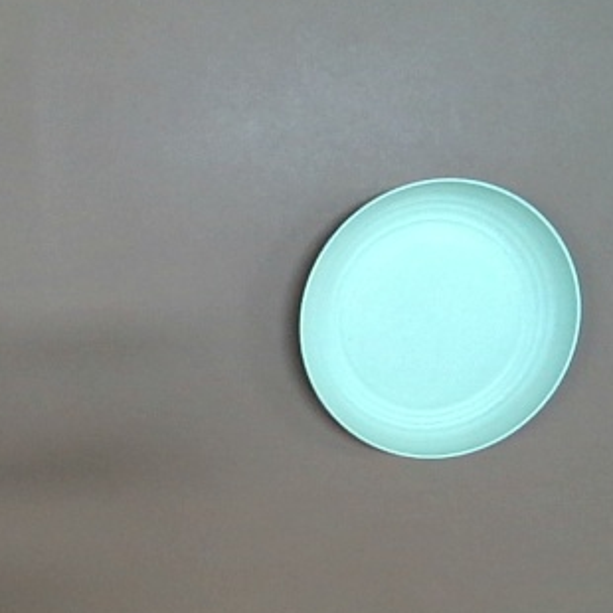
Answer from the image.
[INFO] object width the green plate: 22.5 centimetres.
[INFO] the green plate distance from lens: 61.9 centimetres.
